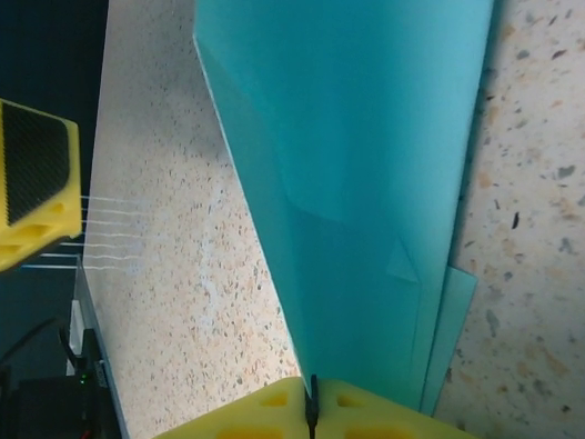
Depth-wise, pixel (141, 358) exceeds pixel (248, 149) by 0.18 m.
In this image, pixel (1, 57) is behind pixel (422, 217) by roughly 0.48 m.
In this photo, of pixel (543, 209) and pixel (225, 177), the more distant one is pixel (225, 177).
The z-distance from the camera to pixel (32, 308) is 0.66 m.
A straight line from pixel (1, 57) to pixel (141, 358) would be 0.48 m long.
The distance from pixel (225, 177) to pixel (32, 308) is 0.62 m.
